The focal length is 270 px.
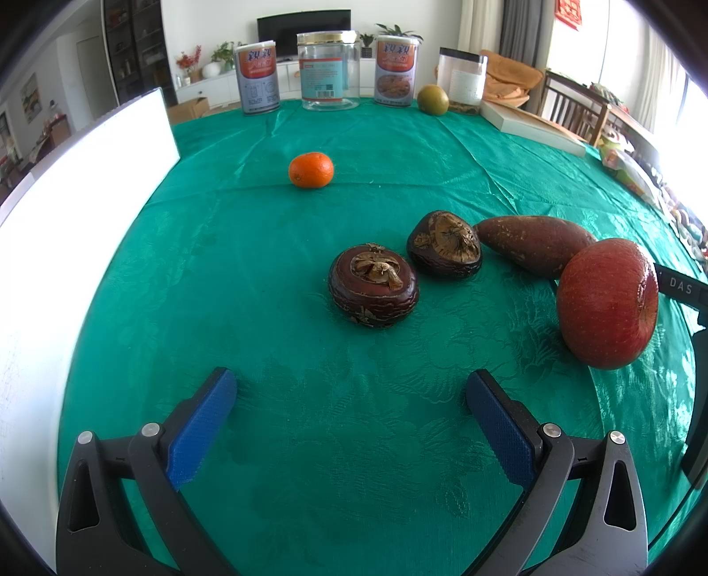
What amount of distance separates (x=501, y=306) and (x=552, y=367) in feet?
0.152

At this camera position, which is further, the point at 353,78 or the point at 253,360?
the point at 353,78

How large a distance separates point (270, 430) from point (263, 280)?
80 mm

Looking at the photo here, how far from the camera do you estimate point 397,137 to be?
26.6 cm

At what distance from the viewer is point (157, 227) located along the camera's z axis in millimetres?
177

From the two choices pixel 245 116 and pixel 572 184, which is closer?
pixel 572 184

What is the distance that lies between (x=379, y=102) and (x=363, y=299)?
1.276 ft

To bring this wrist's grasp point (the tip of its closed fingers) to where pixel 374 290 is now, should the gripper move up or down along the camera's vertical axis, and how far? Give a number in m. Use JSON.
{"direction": "up", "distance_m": 0.036}

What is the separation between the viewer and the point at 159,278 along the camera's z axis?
0.147m

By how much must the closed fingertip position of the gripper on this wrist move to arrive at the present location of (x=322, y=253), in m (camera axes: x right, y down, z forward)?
(-0.016, -0.057, 0.026)

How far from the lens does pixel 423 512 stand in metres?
0.078

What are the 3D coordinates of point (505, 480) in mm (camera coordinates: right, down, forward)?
(67, 80, 83)

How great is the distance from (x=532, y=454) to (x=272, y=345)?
0.113m

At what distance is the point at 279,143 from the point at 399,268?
225 millimetres

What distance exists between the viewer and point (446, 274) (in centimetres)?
13.5

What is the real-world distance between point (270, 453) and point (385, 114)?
0.392 meters

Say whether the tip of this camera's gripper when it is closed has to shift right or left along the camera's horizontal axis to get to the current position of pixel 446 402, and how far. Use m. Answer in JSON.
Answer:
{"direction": "right", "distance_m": 0.042}

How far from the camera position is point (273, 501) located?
8.1cm

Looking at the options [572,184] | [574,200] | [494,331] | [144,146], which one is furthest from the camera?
[572,184]

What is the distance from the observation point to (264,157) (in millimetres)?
236

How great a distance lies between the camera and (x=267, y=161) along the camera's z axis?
0.756 feet

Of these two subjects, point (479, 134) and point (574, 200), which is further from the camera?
point (479, 134)

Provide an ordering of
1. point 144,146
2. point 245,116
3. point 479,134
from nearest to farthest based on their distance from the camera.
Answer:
1. point 144,146
2. point 479,134
3. point 245,116

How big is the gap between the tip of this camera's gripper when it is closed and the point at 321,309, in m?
0.031

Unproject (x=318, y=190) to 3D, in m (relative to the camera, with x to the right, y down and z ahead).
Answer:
(-0.024, -0.077, 0.197)

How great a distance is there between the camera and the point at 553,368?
112 millimetres

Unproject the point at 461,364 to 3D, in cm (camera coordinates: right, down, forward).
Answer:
(5.2, 3.3, 11.6)
